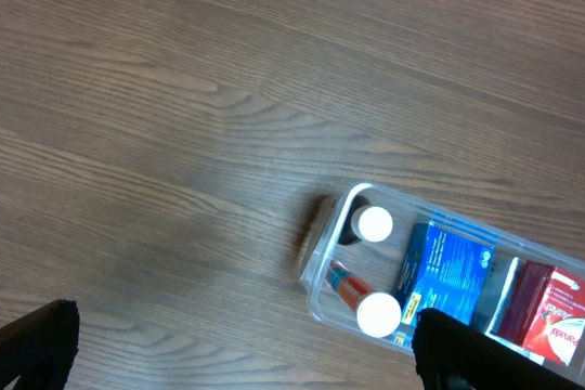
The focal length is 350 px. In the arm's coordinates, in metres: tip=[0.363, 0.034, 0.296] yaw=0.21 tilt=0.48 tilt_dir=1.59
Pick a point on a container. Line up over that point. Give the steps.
Container: at (372, 259)
Where the gripper would land: (218, 230)
Error right in the picture ≈ 0.180 m
Error up in the picture ≈ -0.034 m
Picture right, in the arm's axes = (cos(yaw), sin(yaw)) = (cos(0.21), sin(0.21)) = (0.978, 0.208)
Picture up, in the arm's axes = (-sin(yaw), cos(yaw)) = (-0.208, 0.978)
Move = error right × picture right + error up × picture up = 0.180 × (0.978, 0.208) + (-0.034) × (-0.208, 0.978) = (0.183, 0.004) m
Target = tip + move = (0.363, 0.034) + (0.183, 0.004) = (0.546, 0.038) m
Length of the move = √(0.183² + 0.004²) = 0.183 m
Lined up already (within 0.02 m)? 0.183 ≥ 0.02, so no
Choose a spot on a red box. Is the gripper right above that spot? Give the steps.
Red box: at (545, 317)
Where the gripper would land: (218, 230)
Error right in the picture ≈ 0.320 m
Error up in the picture ≈ -0.081 m
Picture right, in the arm's axes = (cos(yaw), sin(yaw)) = (cos(0.21), sin(0.21)) = (0.978, 0.208)
Picture up, in the arm's axes = (-sin(yaw), cos(yaw)) = (-0.208, 0.978)
Move = error right × picture right + error up × picture up = 0.320 × (0.978, 0.208) + (-0.081) × (-0.208, 0.978) = (0.330, -0.013) m
Target = tip + move = (0.363, 0.034) + (0.330, -0.013) = (0.693, 0.021) m
Length of the move = √(0.330² + (-0.013)²) = 0.330 m
Lined up (within 0.02 m)? 0.330 ≥ 0.02, so no
